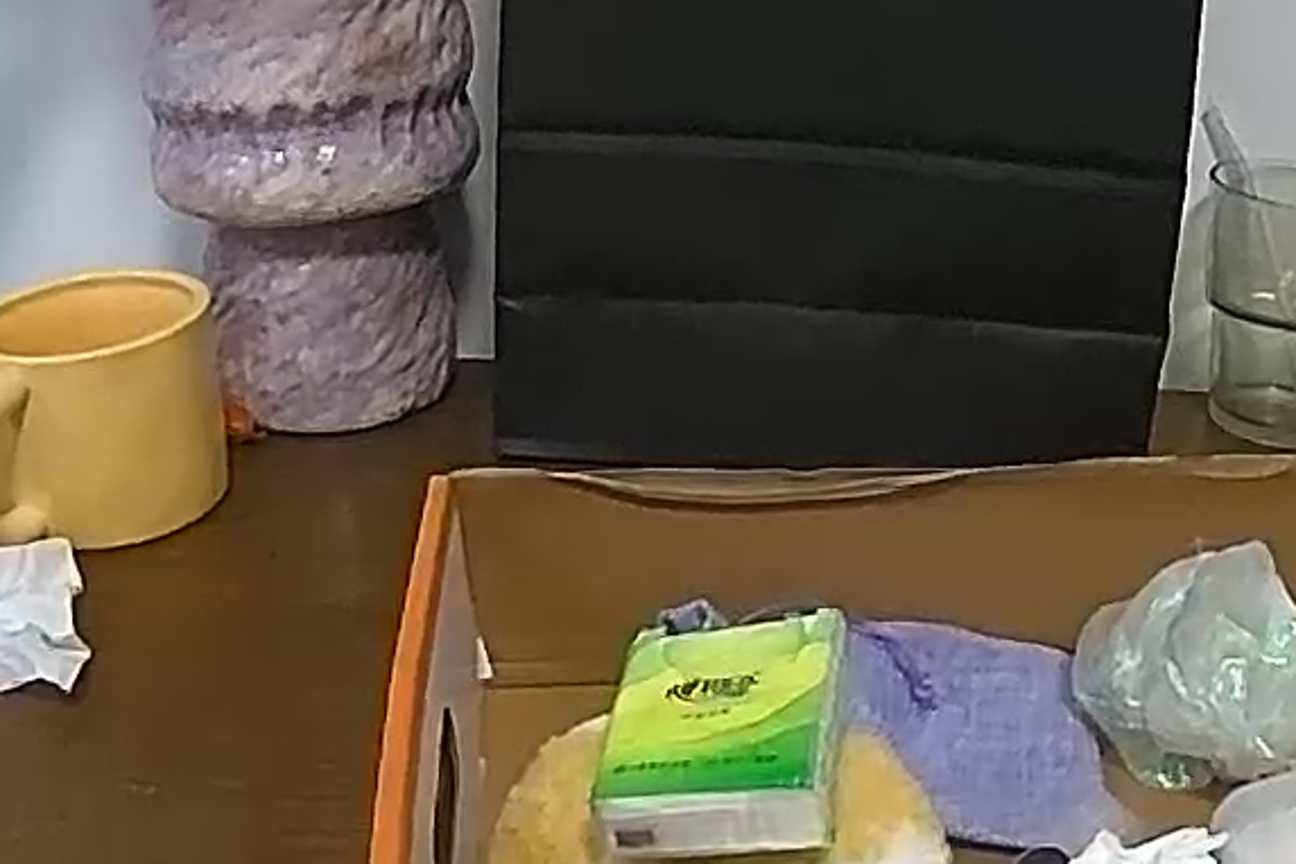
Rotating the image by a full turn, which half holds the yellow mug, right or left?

Left

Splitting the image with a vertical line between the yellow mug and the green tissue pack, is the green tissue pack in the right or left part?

Right

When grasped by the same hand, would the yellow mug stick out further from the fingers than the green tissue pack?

Yes

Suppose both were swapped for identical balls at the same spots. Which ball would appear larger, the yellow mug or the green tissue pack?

The green tissue pack

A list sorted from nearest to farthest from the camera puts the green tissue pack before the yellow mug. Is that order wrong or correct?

Correct

